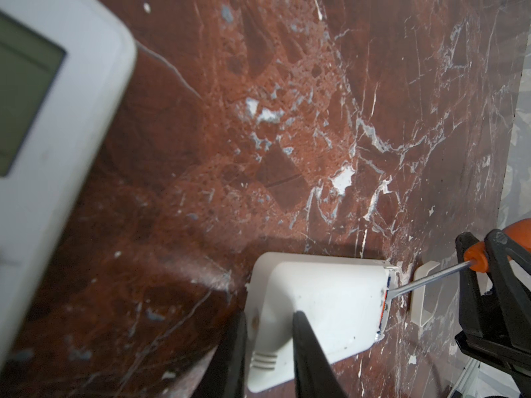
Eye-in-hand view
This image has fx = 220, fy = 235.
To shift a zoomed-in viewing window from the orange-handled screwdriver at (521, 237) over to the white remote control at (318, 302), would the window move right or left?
left
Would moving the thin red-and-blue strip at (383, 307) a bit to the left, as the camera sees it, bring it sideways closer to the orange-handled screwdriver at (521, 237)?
no
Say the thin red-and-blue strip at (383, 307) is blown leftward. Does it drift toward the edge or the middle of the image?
the middle
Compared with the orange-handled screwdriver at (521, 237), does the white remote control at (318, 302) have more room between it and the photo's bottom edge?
no
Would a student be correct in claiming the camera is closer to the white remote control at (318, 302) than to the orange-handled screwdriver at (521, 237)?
yes
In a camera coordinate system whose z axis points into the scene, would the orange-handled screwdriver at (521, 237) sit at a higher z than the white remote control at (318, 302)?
yes
